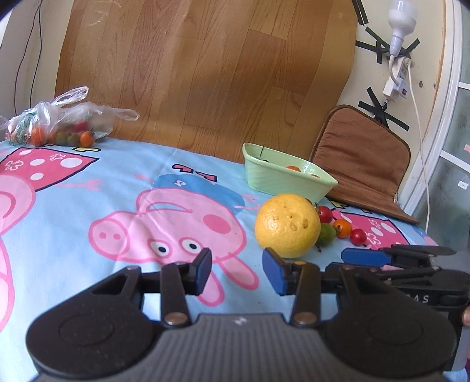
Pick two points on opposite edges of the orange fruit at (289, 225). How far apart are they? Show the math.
Actual span ≈ 6.5 cm
Edges: (258, 210), (317, 239)
Span in the image = √((317 − 258)² + (239 − 210)²) = 66 px
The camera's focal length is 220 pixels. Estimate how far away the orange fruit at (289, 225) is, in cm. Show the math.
Depth = focal length × actual span ÷ span in the image = 220 × 6.5 ÷ 66 = 21.7 cm
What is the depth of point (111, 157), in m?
0.331
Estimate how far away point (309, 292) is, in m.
0.075
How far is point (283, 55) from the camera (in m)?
0.418
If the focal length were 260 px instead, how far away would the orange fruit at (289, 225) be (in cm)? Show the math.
Depth = focal length × actual span ÷ span in the image = 260 × 6.5 ÷ 66 = 25.6 cm
